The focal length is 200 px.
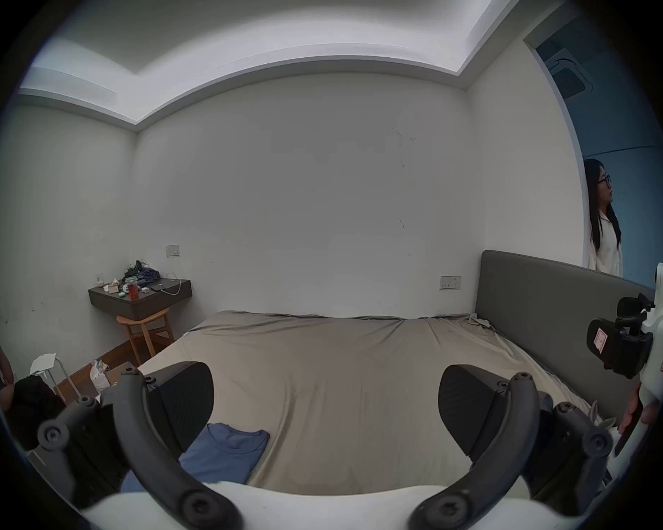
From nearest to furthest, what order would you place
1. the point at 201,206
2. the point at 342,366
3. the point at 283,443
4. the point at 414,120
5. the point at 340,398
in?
the point at 283,443
the point at 340,398
the point at 342,366
the point at 414,120
the point at 201,206

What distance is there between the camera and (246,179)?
1249 mm

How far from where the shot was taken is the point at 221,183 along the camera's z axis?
1259 mm

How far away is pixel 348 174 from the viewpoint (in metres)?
1.220

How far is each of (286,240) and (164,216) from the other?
1168 mm

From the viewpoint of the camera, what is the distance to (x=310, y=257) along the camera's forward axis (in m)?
1.316

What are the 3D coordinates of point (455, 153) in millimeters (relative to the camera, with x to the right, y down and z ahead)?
(897, -805, 1146)

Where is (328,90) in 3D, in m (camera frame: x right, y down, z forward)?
(-0.015, -1.266, 1.116)

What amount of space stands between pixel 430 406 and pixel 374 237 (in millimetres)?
998

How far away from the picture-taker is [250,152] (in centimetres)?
121.8

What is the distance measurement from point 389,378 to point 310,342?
466 mm

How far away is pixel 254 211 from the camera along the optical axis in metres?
1.283

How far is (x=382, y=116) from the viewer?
1.136 m

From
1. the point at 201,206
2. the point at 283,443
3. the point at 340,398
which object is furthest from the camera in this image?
the point at 201,206

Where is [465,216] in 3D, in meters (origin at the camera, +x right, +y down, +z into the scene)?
(0.951, -0.349, 1.214)

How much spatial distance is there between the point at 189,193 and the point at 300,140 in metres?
0.954

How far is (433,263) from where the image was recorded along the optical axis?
1280 mm

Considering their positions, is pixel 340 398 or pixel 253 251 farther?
pixel 253 251

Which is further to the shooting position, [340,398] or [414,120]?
[414,120]

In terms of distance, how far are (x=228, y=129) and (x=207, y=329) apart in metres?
1.447

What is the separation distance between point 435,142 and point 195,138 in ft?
6.062

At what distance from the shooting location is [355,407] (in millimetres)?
584
